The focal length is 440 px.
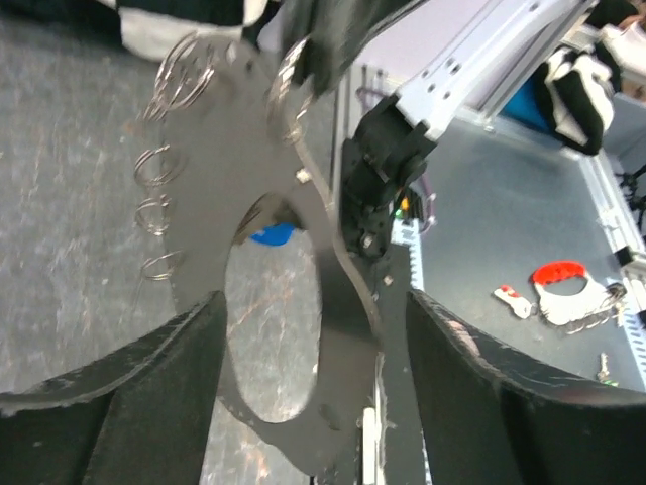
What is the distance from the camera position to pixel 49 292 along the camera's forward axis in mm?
401

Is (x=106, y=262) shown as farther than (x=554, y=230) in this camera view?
No

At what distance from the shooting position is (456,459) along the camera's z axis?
90 mm

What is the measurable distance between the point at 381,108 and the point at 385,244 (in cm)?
16.8

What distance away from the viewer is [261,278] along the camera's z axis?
485 mm

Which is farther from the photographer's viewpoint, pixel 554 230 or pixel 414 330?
pixel 554 230

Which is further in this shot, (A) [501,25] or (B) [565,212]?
(B) [565,212]

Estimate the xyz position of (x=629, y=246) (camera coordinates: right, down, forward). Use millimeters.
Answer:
(505, 6, 717)

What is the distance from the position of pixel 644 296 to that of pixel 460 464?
0.777 metres

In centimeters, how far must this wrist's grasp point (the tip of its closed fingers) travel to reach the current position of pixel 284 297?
33.7

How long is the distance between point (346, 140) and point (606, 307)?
1.492 ft

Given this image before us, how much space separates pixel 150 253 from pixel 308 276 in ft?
0.571

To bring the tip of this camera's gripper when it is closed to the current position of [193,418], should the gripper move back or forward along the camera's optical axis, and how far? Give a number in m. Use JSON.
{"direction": "back", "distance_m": 0.044}

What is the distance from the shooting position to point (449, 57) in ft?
1.493

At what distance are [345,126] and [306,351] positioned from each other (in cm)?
36.6

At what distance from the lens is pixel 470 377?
82 millimetres

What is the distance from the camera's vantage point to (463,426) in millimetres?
86

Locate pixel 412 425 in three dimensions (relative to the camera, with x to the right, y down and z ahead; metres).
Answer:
(0.092, 0.189, 0.450)

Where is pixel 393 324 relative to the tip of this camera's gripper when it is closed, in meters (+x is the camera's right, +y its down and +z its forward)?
(0.084, 0.076, 0.358)

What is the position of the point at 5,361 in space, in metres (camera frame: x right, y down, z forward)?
(-0.267, 0.100, 0.361)

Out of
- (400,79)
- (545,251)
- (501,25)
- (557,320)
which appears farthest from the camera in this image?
(400,79)

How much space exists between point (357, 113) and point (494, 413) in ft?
2.205

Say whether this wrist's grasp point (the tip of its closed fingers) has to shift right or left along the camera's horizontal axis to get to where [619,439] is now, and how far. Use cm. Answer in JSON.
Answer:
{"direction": "right", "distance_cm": 3.5}

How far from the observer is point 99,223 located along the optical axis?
17.85 inches

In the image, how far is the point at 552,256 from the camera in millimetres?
674

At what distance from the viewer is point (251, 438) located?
39.4 cm

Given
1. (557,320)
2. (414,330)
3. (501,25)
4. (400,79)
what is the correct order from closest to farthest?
(414,330), (501,25), (557,320), (400,79)
